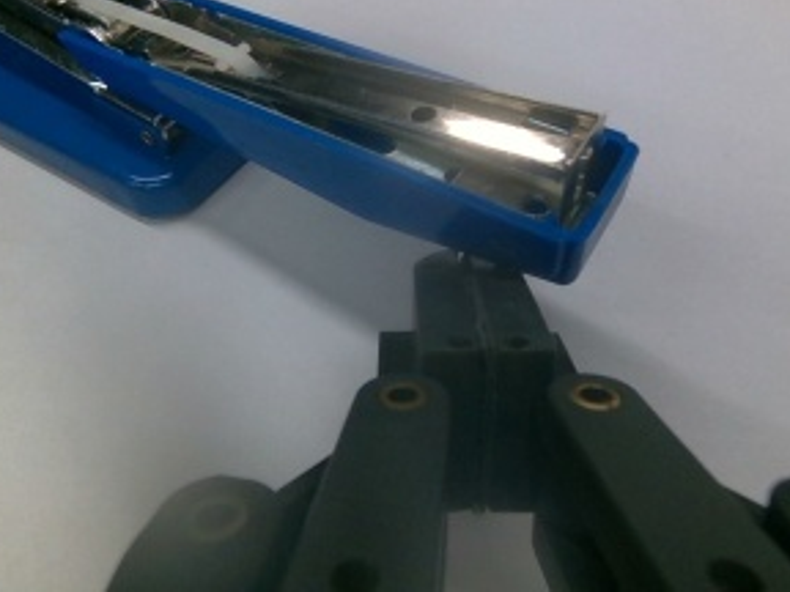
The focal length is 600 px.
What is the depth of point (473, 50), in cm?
17.1
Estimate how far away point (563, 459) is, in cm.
6.4
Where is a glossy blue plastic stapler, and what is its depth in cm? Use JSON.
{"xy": [144, 86], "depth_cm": 12.0}
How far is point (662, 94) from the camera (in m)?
0.162
